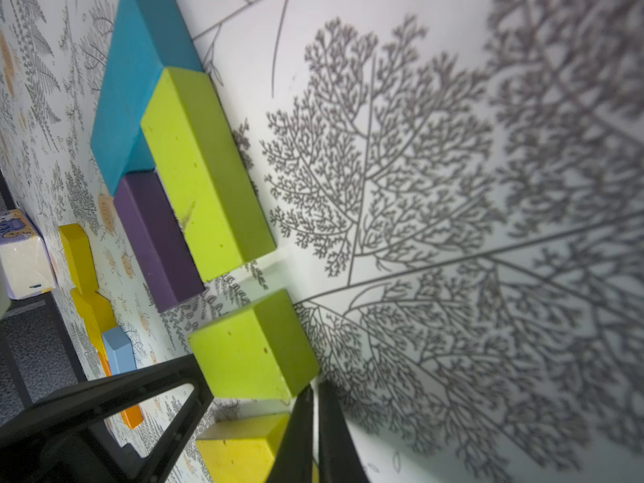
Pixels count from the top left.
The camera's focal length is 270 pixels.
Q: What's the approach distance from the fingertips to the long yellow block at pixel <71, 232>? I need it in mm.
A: Close to 168mm.
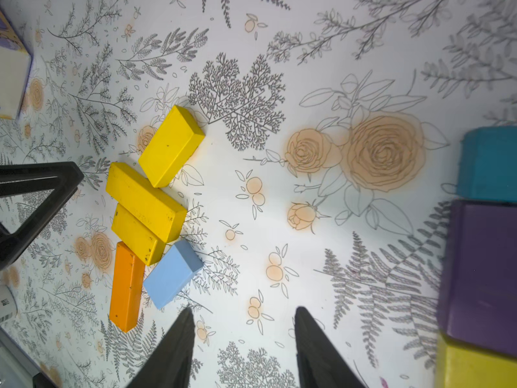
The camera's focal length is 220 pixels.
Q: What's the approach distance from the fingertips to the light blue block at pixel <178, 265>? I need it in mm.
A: Close to 74mm.
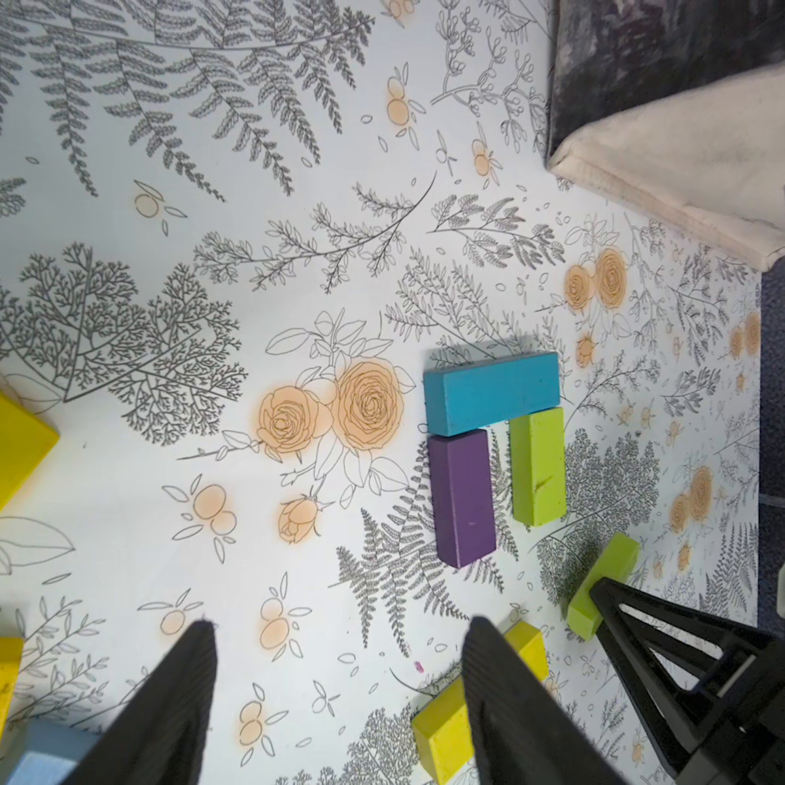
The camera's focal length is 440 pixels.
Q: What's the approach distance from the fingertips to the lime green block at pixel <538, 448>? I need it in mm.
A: Close to 142mm.
